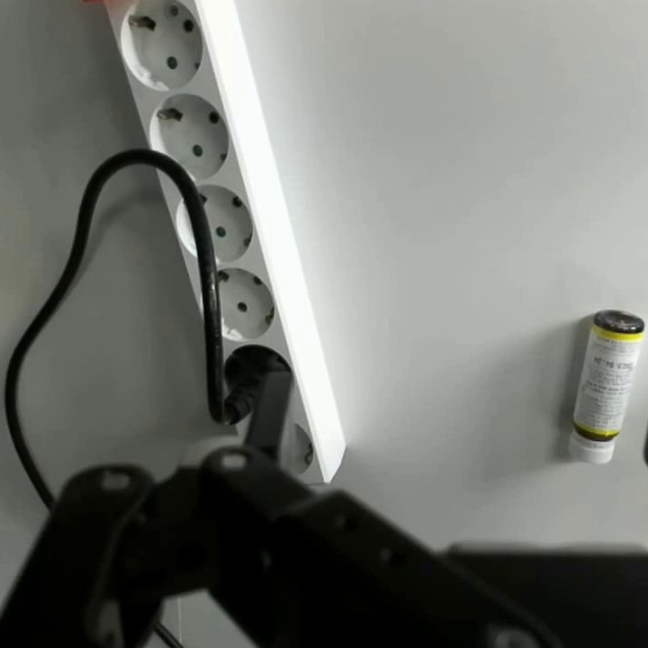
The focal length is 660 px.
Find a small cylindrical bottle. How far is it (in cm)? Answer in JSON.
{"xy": [617, 327], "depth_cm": 31.5}
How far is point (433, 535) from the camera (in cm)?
40.7
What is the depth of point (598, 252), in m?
0.323
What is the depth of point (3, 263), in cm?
41.6
